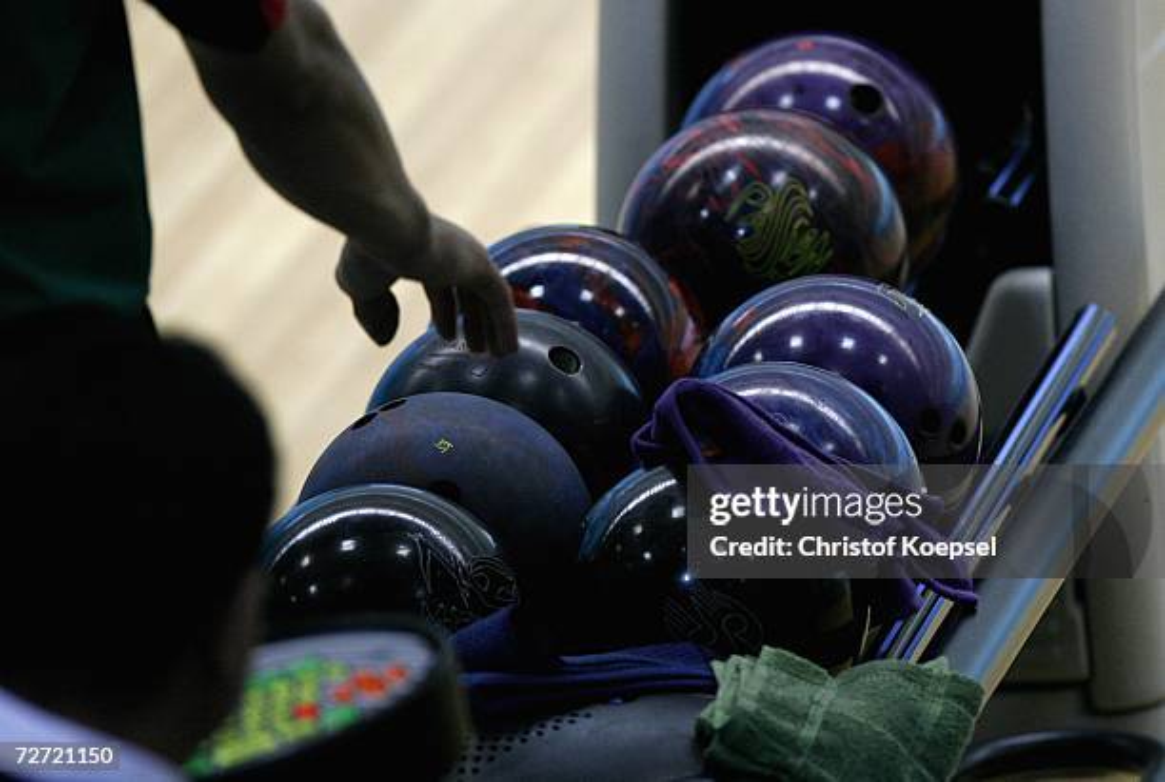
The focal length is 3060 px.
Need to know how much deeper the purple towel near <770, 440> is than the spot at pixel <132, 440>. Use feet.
2.1 feet
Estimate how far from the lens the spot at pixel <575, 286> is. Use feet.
8.0 feet
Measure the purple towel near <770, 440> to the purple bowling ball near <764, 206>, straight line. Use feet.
1.9 feet
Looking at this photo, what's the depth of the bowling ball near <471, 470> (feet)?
7.1 feet
